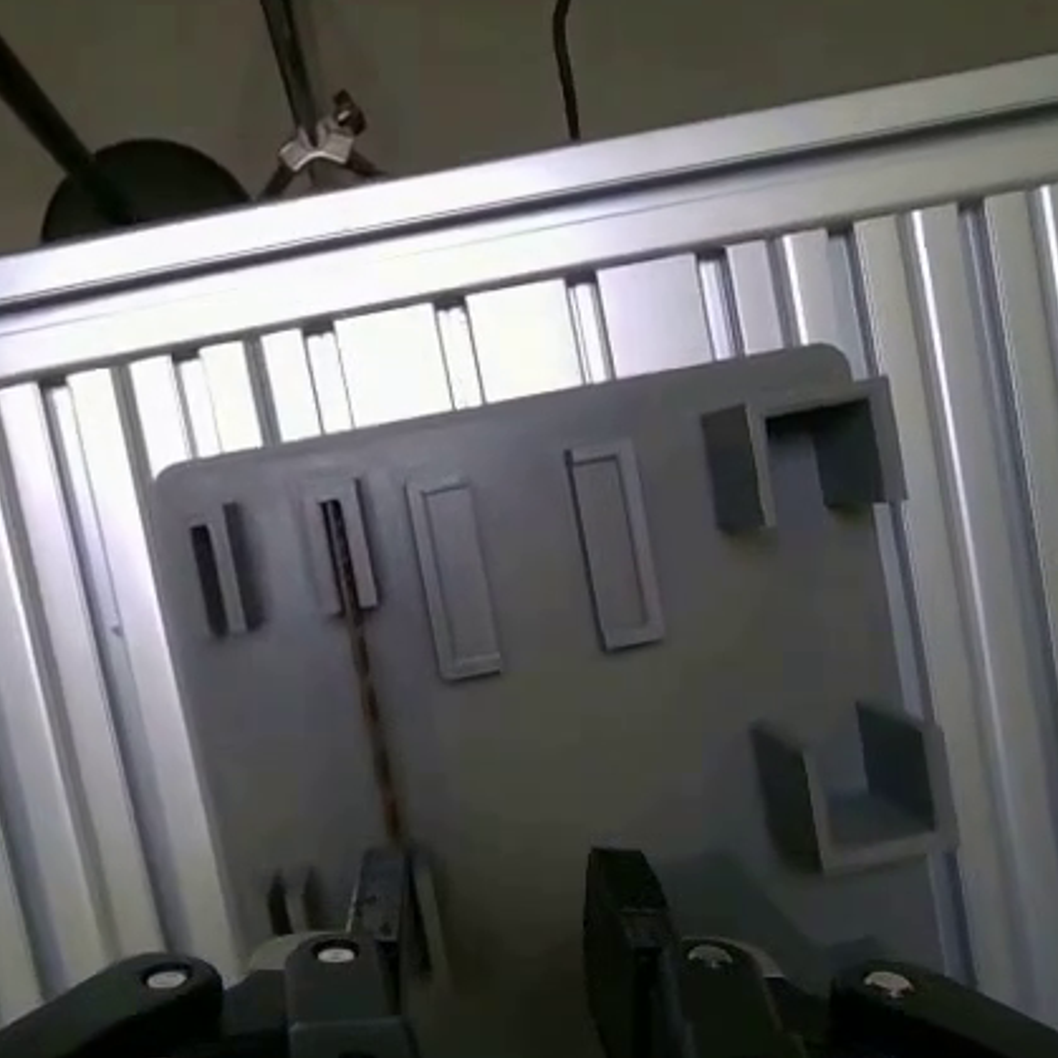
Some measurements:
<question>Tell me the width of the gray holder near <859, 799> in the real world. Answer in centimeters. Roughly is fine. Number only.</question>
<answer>5</answer>
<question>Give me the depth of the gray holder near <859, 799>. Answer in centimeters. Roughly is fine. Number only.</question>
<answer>29</answer>
